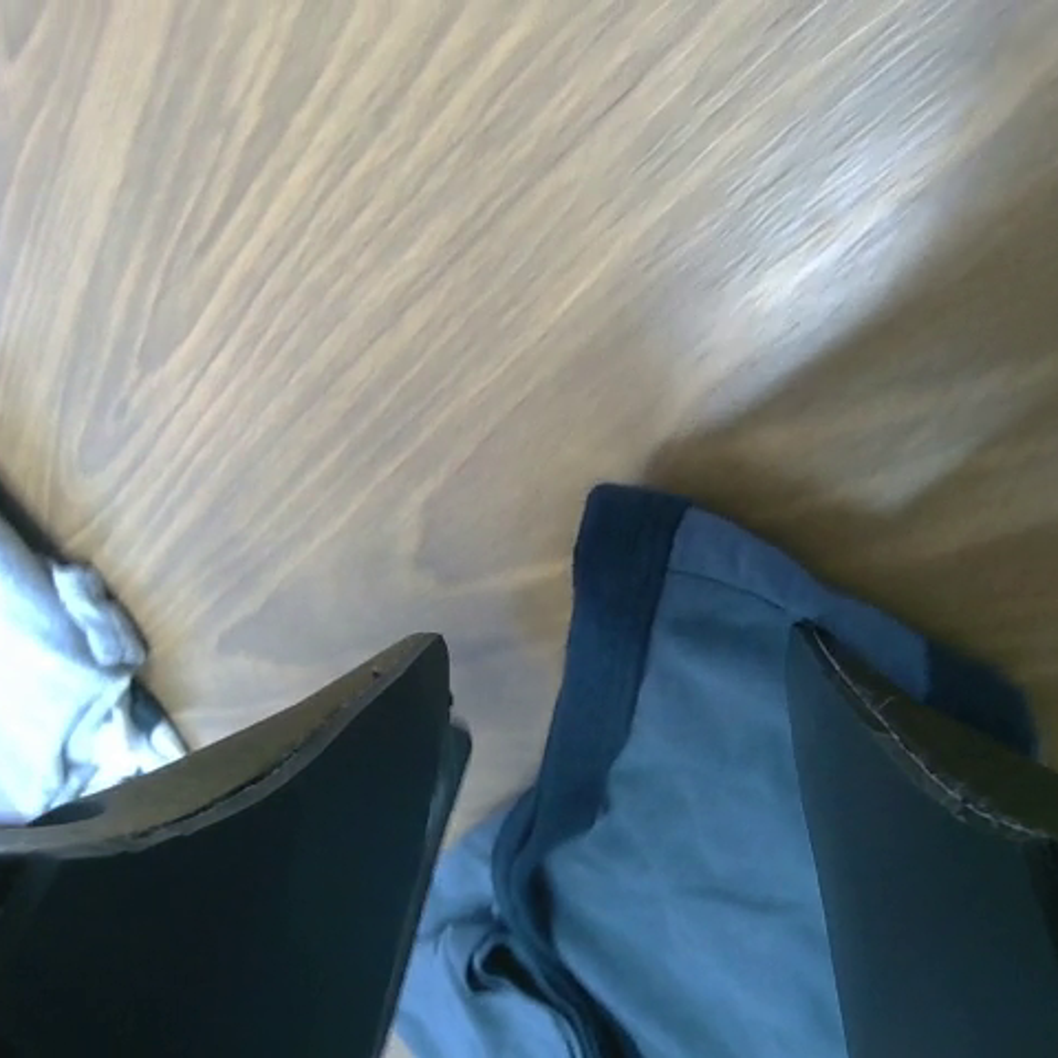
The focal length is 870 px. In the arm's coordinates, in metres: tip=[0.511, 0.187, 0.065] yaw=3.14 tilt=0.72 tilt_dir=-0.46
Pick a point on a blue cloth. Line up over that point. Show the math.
Blue cloth: at (629, 915)
Where the gripper would land: (691, 586)
Offset right in the image ≈ -0.018 m
Offset up in the image ≈ -0.118 m
Image right, in the arm's axes = (cos(yaw), sin(yaw)) = (cos(3.14), sin(3.14)) = (-1.000, 0.002)
Image up, in the arm's axes = (-sin(yaw), cos(yaw)) = (-0.002, -1.000)
Move = offset right * image right + offset up * image up = -0.018 * (-1.000, 0.002) + (-0.118) * (-0.002, -1.000) = (0.018, 0.118) m
New position = tip + move = (0.511, 0.187) + (0.018, 0.118) = (0.529, 0.305) m
Distance to move = sqrt(0.018^2 + 0.118^2) = 0.119 m
Already lined up (within 0.02 m)? 0.119 >= 0.02, so no
